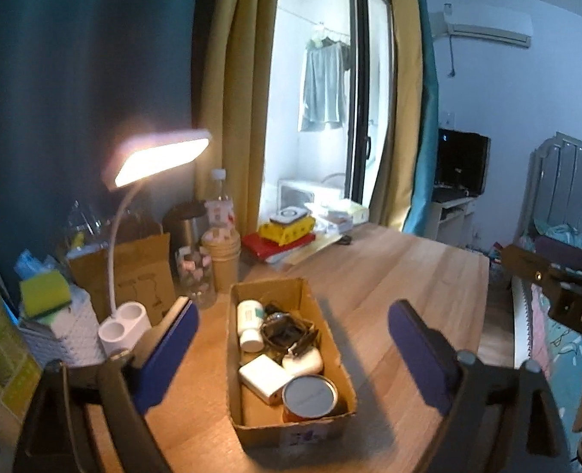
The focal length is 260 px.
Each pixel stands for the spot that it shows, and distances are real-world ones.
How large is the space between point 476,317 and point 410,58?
1.247 m

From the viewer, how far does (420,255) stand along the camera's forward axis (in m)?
0.653

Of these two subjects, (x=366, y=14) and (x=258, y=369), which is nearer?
(x=258, y=369)

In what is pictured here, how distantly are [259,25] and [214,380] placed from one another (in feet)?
2.239

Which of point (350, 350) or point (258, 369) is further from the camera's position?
point (350, 350)

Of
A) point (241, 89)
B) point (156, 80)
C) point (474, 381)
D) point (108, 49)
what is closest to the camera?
point (474, 381)

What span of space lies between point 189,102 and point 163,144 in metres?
0.332

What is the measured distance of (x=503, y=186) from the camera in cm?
162.3

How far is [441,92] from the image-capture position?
1.720 metres

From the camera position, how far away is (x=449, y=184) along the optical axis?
166.8 centimetres

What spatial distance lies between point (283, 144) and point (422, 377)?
104.34 inches

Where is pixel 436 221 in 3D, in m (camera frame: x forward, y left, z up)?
(1.263, -0.783, 0.079)

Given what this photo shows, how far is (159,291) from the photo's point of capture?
0.384 meters

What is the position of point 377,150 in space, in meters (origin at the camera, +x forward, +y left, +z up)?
(1.299, -0.463, 0.457)

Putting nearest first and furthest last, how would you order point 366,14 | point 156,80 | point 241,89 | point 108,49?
point 108,49 → point 156,80 → point 241,89 → point 366,14

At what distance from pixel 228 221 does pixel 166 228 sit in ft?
0.432

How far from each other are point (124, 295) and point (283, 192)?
7.689ft

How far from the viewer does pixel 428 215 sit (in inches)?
49.69

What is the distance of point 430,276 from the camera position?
558mm

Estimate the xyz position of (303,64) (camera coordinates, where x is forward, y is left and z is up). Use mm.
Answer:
(1809, -100, 1391)

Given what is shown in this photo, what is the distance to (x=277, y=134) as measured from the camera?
244.2 centimetres

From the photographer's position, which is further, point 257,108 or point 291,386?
point 257,108

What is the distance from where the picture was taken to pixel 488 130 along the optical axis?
1575mm
